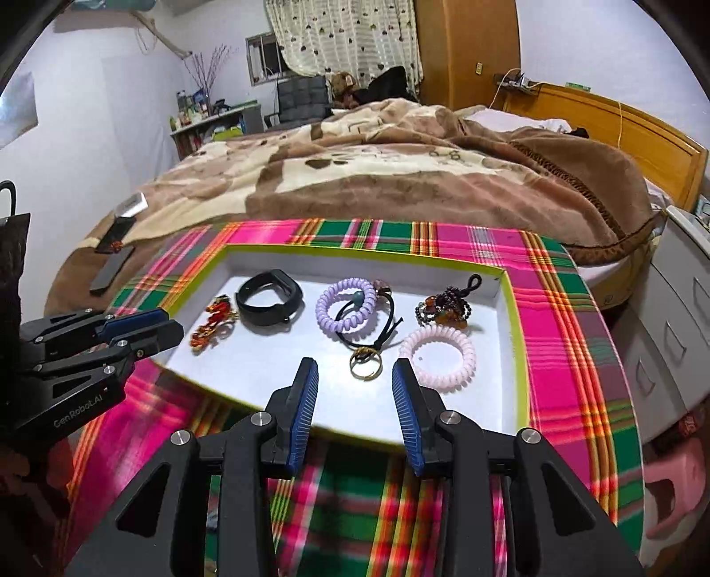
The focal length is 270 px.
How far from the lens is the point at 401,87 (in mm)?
1827

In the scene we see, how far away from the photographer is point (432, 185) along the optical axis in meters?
0.549

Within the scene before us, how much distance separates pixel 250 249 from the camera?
10.58 inches

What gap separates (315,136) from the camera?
0.994 metres

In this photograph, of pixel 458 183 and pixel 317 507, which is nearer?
pixel 317 507

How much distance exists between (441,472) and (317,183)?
63.2 centimetres

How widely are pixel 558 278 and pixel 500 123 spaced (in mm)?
1288

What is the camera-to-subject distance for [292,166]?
0.698 m

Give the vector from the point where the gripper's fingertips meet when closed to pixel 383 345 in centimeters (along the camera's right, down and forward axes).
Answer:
(2.1, -0.2, 7.0)

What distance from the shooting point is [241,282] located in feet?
0.898

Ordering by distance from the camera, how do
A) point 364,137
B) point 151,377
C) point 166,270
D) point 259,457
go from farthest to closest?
point 364,137, point 166,270, point 151,377, point 259,457

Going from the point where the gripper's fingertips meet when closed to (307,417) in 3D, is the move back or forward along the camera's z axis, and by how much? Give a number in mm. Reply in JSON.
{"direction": "back", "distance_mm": 36}

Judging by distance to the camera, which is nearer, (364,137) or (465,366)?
(465,366)

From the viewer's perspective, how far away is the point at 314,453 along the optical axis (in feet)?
0.481

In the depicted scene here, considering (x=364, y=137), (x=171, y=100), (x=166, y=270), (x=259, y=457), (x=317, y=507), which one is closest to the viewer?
(x=259, y=457)

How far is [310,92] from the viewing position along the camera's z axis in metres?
1.836

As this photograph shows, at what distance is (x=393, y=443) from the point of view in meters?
0.119

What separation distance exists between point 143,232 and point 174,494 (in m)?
0.747

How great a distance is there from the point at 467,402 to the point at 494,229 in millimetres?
240

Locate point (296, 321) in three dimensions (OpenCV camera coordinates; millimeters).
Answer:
(-47, 20, 224)

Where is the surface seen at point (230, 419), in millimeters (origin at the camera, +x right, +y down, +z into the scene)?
(-85, 85, 164)

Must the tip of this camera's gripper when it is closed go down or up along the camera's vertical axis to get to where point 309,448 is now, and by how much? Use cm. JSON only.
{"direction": "down", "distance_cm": 5.7}

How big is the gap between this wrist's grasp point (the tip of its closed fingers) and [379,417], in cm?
5.3

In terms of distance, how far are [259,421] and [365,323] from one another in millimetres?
145

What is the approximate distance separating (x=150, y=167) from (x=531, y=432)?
2400 mm

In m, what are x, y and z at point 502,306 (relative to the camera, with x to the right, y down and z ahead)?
(0.122, 0.007, 0.198)

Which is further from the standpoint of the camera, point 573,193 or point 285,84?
point 285,84
